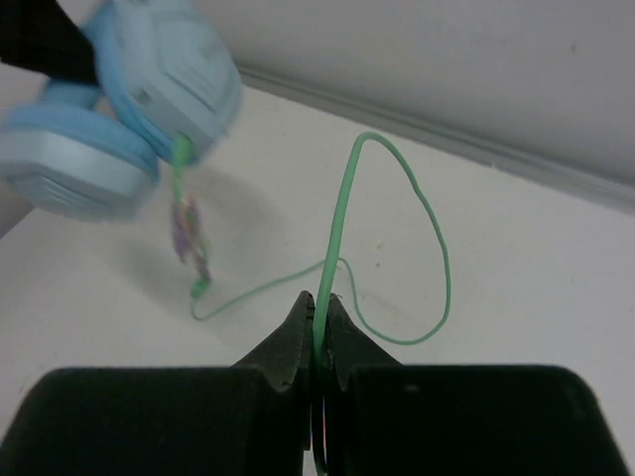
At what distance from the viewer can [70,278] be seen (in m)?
0.56

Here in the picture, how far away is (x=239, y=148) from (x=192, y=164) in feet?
1.31

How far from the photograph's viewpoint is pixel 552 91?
0.48m

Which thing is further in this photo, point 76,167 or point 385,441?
point 76,167

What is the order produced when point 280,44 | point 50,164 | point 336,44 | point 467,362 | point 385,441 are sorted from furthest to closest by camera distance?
point 280,44
point 336,44
point 467,362
point 50,164
point 385,441

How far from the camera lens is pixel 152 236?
57.3 cm

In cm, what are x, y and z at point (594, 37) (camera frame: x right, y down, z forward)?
(29.2, -21.8, 41.3)

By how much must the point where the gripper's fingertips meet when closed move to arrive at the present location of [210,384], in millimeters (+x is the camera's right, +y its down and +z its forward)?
(-7, -11, -116)

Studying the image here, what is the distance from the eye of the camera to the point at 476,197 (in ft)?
1.67

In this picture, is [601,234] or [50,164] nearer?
[50,164]

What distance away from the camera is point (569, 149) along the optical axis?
1.719 feet

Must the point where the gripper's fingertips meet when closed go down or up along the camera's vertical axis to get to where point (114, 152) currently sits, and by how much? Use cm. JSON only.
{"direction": "up", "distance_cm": 7.3}

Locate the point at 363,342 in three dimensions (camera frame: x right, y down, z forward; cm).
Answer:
(1.0, 2.4, 9.3)

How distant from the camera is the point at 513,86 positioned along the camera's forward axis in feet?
1.67

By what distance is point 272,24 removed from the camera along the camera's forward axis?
675mm

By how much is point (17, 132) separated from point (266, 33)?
23.03 inches

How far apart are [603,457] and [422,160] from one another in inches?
21.97

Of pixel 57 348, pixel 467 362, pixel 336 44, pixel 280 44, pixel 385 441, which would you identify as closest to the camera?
pixel 385 441

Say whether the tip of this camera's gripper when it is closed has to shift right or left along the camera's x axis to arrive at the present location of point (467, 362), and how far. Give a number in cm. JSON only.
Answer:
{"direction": "right", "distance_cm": 15.4}

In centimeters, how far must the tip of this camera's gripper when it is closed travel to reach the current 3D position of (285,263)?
36.3

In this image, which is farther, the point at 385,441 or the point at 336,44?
the point at 336,44

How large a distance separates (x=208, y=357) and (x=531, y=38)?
1.749ft

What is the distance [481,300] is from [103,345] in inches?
18.38

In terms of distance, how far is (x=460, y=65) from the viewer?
0.53 m

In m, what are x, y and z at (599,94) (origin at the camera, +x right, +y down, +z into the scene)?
(0.325, -0.171, 0.452)

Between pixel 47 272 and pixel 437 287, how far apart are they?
1.828 ft

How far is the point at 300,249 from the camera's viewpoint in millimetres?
516
